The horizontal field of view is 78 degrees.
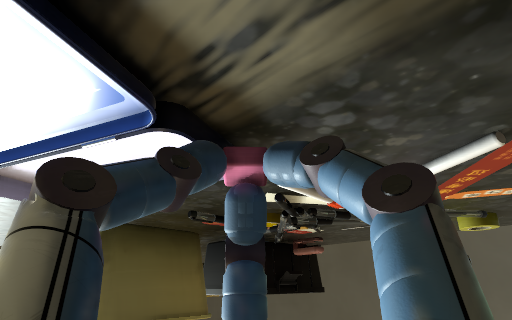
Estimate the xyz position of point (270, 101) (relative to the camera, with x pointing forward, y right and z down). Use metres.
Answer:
(0.165, 0.008, -0.031)

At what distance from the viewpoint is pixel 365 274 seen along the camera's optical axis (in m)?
2.421

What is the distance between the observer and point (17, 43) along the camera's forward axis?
0.386 ft

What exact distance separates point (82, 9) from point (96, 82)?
0.034 meters

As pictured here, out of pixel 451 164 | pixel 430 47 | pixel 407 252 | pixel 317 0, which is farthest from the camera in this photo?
pixel 451 164

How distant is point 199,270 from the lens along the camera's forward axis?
542 millimetres

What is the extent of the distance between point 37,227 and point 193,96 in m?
0.109

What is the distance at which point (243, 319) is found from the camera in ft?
0.374

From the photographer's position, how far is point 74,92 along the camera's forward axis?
0.143 m

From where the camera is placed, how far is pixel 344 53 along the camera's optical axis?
130 millimetres

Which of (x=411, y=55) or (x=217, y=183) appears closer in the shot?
(x=411, y=55)

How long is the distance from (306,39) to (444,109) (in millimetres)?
101

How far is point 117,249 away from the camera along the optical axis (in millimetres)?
453

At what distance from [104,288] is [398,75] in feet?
1.451

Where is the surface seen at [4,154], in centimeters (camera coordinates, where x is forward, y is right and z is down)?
(19.7, -15.7, -0.3)

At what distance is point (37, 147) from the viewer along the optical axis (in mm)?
184

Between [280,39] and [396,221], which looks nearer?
[396,221]

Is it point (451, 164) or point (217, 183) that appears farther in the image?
point (217, 183)

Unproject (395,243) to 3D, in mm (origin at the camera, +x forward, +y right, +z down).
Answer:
(66, 29, 18)

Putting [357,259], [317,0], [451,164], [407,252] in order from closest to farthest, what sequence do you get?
[407,252], [317,0], [451,164], [357,259]

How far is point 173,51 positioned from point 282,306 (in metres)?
3.119

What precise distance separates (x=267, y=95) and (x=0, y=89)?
12.3cm

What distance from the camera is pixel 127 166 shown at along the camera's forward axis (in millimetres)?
89
